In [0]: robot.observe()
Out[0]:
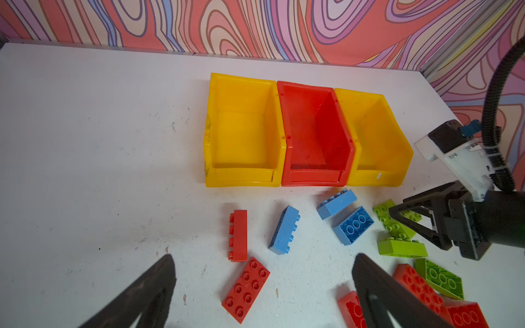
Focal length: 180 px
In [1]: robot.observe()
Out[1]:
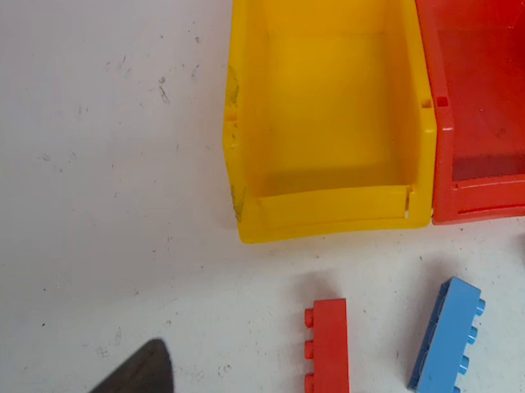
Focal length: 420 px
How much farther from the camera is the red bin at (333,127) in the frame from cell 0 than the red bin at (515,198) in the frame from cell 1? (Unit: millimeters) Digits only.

109

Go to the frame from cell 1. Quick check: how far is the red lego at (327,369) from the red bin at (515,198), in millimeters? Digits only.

150

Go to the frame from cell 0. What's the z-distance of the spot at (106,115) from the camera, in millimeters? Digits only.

332

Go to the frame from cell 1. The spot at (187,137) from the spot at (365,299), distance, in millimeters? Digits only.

171

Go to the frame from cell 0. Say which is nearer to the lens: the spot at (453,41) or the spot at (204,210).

spot at (204,210)

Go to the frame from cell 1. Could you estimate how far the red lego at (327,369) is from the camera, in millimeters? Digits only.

248

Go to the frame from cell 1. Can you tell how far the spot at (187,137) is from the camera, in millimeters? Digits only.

341

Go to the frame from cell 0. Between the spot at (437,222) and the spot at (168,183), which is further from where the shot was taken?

spot at (168,183)

